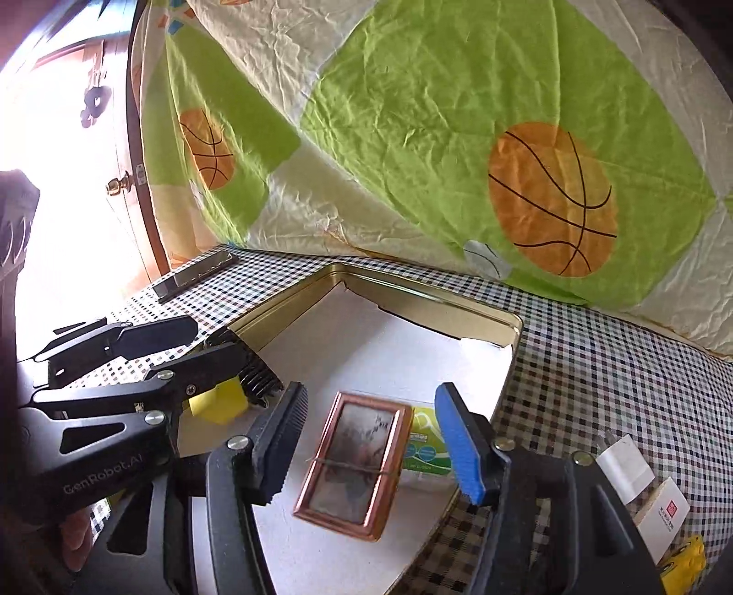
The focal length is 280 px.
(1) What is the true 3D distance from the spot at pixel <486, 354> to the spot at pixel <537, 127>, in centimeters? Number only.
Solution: 22.3
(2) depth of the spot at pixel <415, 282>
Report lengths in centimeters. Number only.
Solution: 25.5
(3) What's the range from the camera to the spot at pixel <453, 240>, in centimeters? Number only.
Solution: 31.4
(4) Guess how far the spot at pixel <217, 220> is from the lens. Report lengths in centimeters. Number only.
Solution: 43.8
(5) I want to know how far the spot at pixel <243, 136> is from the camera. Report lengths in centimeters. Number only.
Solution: 32.9
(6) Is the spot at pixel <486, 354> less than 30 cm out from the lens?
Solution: Yes
